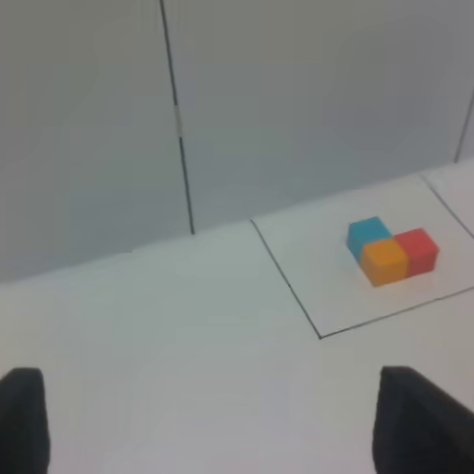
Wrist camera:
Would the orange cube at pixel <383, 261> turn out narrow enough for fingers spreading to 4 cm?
no
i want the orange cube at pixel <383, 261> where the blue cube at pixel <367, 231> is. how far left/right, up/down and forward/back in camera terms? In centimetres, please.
left: 0.6 cm, up: 3.6 cm, forward: 4.6 cm
